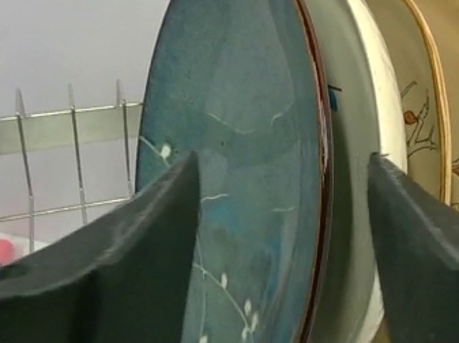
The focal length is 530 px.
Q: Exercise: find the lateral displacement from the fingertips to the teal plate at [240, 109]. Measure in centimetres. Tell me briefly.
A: Looks like 2.0 cm to the left.
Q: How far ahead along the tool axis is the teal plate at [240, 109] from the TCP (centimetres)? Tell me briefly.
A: 7.0 cm or so.
